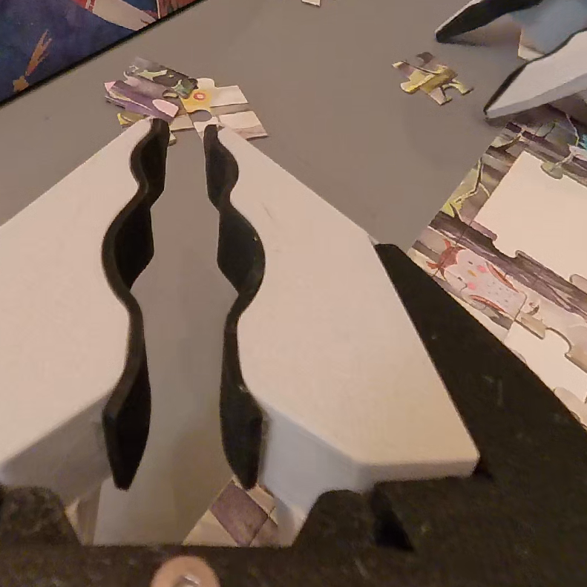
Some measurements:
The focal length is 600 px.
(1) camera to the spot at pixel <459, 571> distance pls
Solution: It's roughly 2.5 in from the lens.
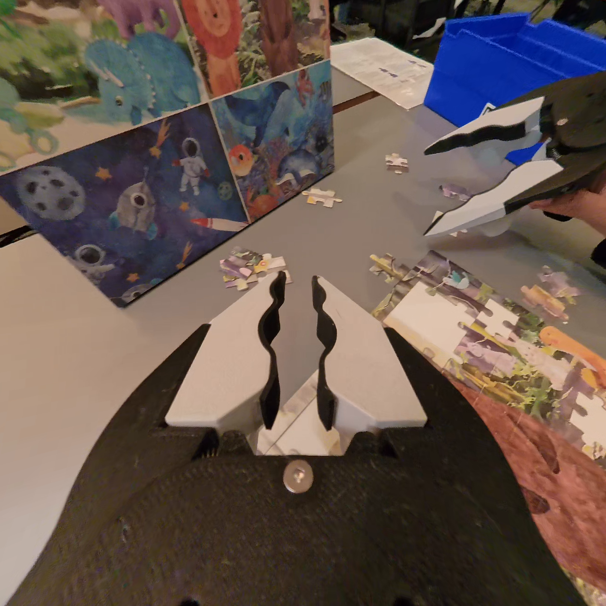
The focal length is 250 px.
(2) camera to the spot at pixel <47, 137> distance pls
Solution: It's roughly 5.9 in from the lens.
